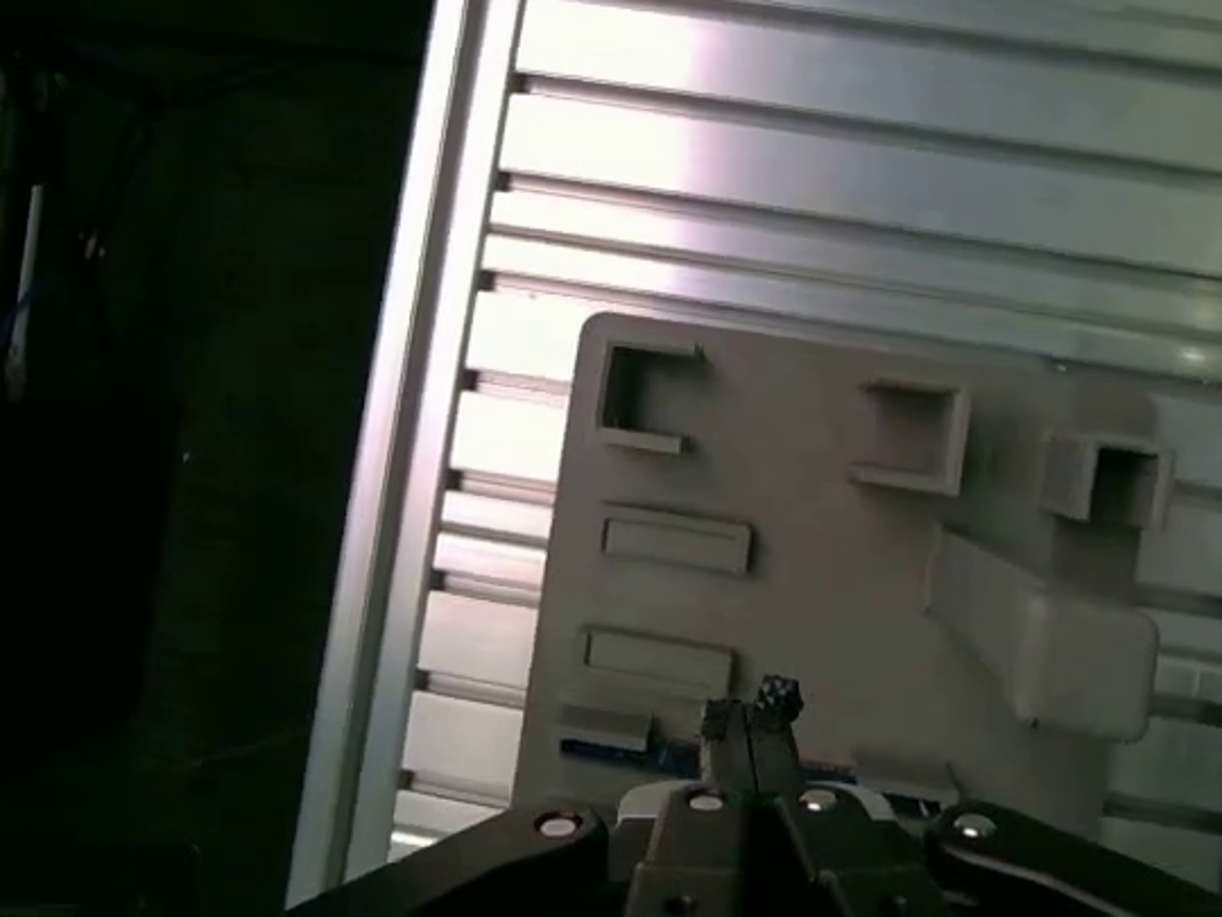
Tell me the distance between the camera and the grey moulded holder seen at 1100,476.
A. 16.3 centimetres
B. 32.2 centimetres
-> B
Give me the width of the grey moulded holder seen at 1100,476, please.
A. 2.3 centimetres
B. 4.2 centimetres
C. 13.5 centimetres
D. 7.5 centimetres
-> B
